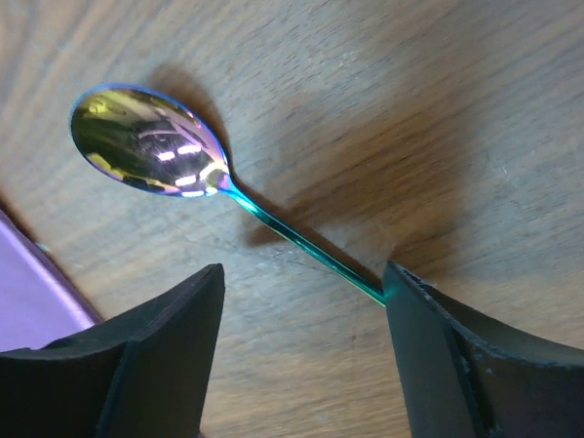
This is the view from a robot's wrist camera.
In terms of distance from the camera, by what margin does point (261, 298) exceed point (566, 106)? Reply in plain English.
In this image, point (261, 298) is behind point (566, 106) by roughly 2.3 inches.
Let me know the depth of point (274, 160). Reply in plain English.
The z-distance from the camera to point (274, 160) is 5.6 inches.
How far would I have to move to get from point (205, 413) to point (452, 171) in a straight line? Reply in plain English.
Measured point to point, point (205, 413) and point (452, 171) are 7.3 inches apart.
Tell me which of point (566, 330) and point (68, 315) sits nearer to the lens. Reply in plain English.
From the camera's viewpoint, the closer of point (566, 330) and point (68, 315) is point (566, 330).
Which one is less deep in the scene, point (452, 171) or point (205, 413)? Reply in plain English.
Of point (452, 171) and point (205, 413), the lower depth value goes to point (452, 171).
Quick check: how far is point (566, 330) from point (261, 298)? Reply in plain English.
The direct distance between point (566, 330) and point (261, 298) works out to 4.8 inches.
